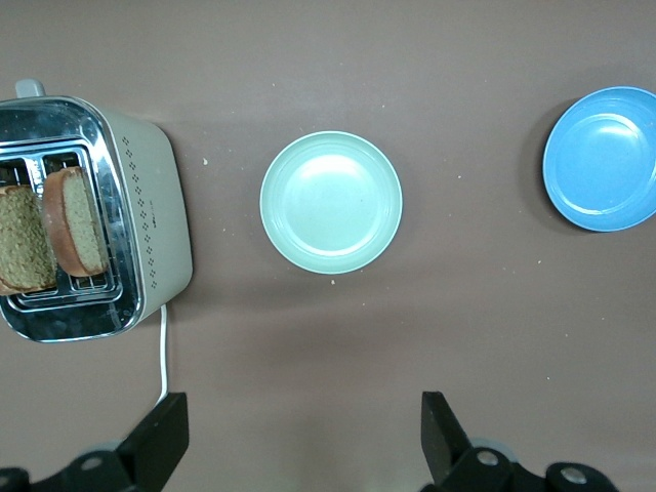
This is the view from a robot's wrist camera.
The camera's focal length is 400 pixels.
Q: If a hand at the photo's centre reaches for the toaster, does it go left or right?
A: left
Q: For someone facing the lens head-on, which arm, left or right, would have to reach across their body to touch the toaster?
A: left
